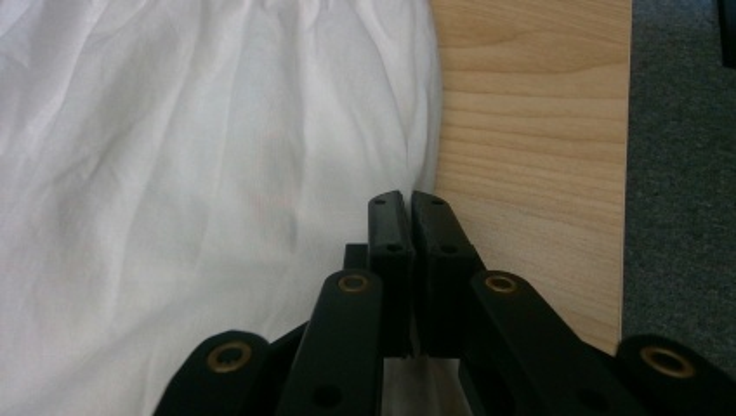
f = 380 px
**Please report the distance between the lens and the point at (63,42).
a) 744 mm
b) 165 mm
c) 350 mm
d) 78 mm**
b) 165 mm

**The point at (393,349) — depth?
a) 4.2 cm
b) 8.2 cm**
b) 8.2 cm

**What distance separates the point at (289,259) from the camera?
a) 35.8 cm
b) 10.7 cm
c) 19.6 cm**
b) 10.7 cm

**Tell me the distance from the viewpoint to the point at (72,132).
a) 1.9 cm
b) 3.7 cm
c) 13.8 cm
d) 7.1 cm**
c) 13.8 cm

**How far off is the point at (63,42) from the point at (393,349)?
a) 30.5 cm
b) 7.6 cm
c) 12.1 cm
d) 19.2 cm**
d) 19.2 cm

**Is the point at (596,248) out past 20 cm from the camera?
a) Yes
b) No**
b) No

